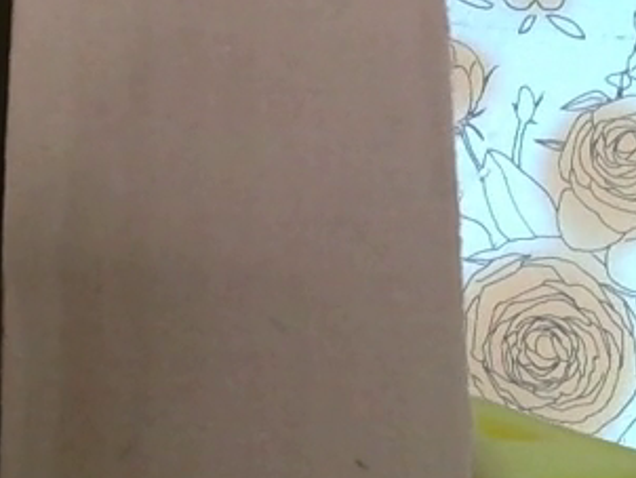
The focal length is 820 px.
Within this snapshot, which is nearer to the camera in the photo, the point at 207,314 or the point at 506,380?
the point at 207,314

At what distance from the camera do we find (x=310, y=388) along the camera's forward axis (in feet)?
0.212

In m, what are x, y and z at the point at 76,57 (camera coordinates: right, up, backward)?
(-0.019, 0.014, -0.063)

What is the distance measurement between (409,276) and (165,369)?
0.020 metres

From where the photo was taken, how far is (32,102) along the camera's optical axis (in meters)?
0.061

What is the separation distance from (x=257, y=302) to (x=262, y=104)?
0.016 metres

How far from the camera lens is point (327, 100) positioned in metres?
0.067

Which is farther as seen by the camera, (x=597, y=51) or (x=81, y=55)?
(x=597, y=51)

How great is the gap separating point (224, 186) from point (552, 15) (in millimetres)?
137

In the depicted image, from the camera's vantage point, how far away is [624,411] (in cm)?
17.6

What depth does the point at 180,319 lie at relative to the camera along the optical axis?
2.47 inches

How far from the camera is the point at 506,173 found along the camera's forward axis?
7.00 inches

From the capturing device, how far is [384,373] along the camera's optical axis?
6.6 cm

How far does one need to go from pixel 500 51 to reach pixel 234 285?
13.2 centimetres

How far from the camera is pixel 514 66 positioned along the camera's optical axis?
0.180m

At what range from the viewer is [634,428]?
176mm

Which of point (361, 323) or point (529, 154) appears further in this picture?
point (529, 154)

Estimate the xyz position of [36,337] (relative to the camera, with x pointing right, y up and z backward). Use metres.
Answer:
(-0.021, -0.008, -0.061)

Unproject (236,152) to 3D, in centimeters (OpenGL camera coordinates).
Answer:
(-0.6, 0.7, -6.5)

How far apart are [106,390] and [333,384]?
0.056 ft
